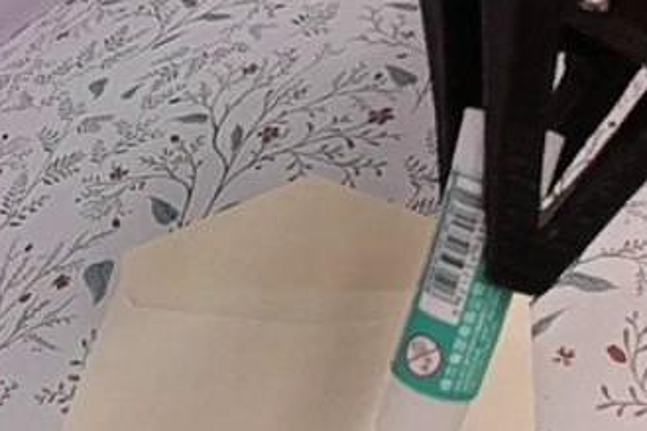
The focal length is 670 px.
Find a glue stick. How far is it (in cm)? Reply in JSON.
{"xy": [455, 317], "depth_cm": 14.5}
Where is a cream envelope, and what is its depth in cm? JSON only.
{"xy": [236, 365], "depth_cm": 31.7}
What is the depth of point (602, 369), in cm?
27.2
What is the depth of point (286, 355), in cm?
31.3
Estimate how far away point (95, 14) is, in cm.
66.7
